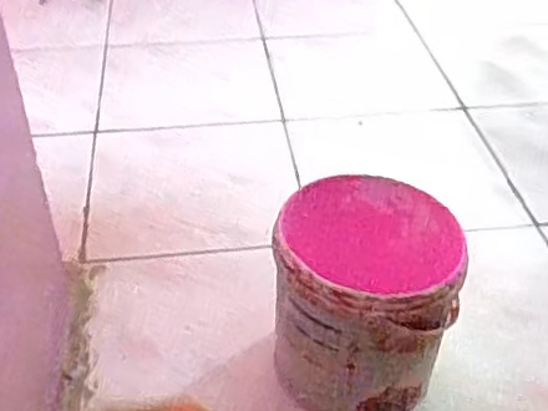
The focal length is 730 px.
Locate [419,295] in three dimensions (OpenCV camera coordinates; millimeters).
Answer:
(124, 77, 625)

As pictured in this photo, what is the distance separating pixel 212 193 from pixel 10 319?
1.132 feet

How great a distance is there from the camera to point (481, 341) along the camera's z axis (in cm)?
83.0

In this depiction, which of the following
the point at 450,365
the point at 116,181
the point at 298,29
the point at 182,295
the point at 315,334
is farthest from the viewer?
the point at 298,29

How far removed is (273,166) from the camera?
43.50 inches

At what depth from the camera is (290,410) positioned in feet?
2.427

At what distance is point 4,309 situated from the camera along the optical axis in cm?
81.4

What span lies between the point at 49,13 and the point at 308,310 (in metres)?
1.145

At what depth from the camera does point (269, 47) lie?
4.904 ft

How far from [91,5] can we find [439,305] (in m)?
1.170

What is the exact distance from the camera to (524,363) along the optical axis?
800mm

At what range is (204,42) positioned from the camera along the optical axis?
1.393 metres

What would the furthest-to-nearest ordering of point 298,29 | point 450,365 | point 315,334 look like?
1. point 298,29
2. point 450,365
3. point 315,334

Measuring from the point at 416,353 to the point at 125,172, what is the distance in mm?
548

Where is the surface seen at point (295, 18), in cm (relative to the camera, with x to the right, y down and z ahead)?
(4.3, -37.2, 144.3)

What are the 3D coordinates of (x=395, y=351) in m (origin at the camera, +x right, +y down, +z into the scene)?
(0.111, 0.134, 0.667)

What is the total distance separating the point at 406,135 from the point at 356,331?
565mm

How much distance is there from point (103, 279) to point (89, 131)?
352mm

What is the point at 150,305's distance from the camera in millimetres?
870

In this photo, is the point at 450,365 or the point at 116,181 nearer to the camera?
the point at 450,365

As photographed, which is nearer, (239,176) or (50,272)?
(50,272)

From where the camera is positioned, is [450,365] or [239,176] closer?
[450,365]

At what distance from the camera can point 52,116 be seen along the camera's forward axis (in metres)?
1.208
